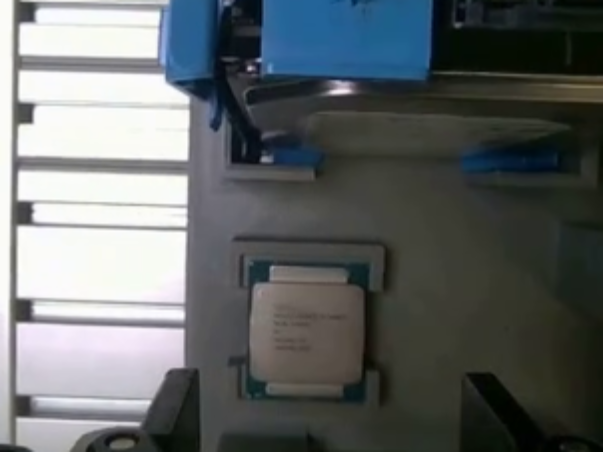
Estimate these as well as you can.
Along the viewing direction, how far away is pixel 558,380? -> 0.263 m
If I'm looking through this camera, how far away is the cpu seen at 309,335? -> 0.248 m
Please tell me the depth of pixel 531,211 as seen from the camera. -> 0.258 m
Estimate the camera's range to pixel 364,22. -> 0.100 m
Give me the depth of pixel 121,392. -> 0.268 m
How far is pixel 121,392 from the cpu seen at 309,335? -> 0.083 m
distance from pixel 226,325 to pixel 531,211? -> 0.126 m
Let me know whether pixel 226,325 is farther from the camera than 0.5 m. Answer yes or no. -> no
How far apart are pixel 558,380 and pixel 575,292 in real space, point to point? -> 0.040 m
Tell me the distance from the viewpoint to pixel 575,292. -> 0.247 m
